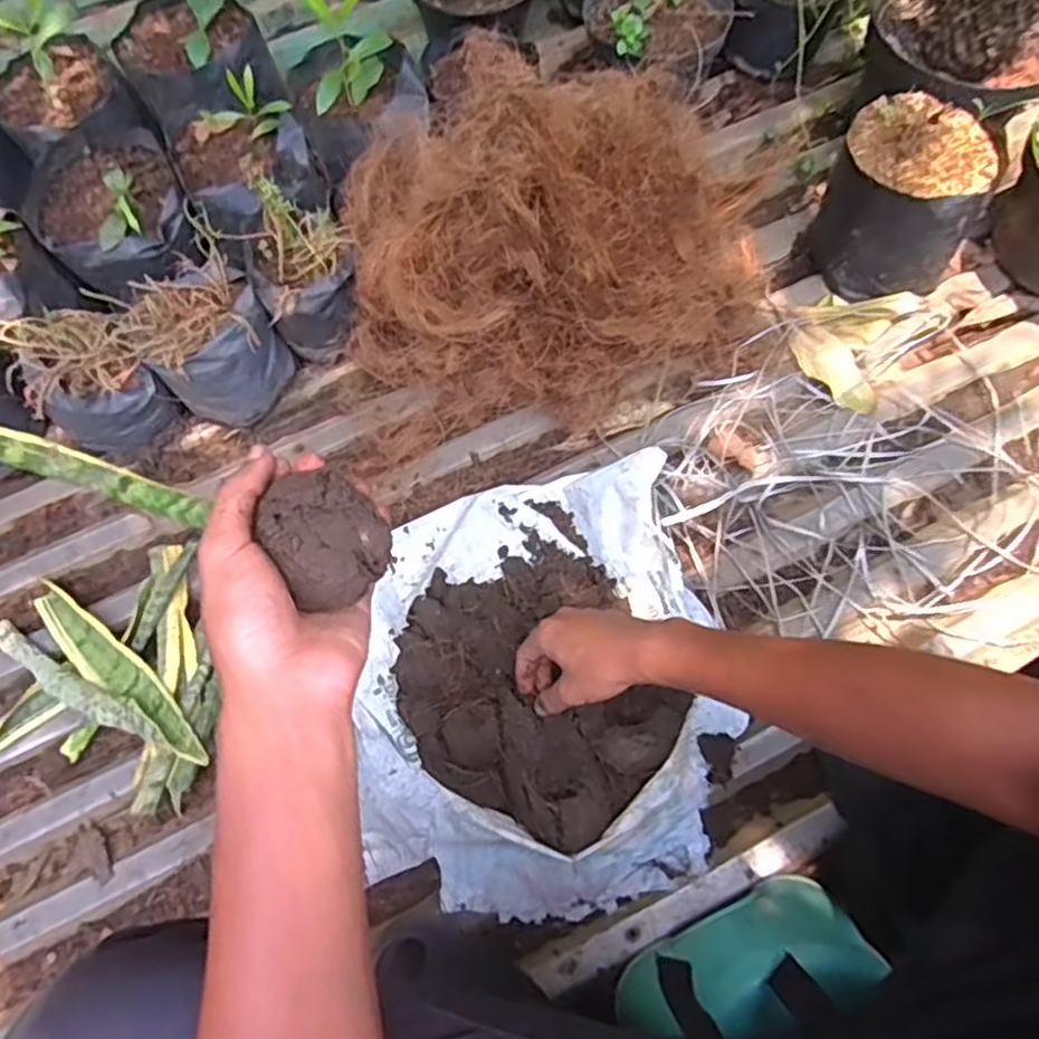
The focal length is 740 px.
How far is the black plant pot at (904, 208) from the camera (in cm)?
81.3
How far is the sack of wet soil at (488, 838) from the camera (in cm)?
68.3
